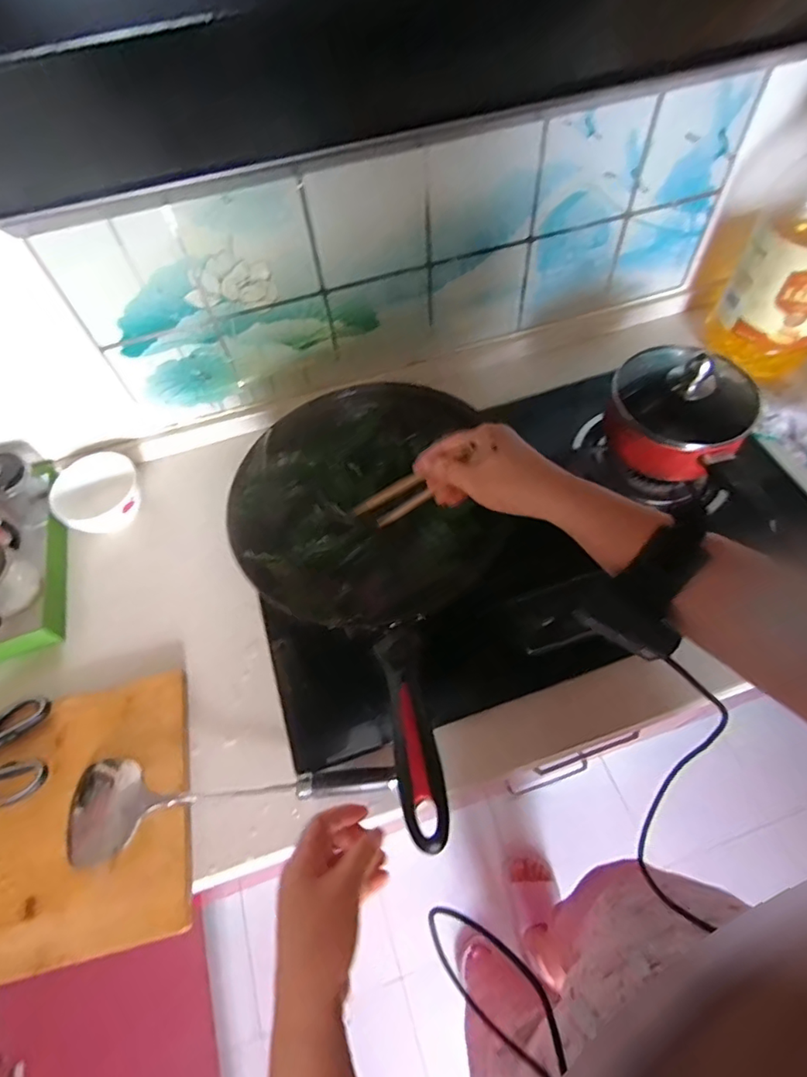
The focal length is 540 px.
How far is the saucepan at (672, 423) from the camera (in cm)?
65.7
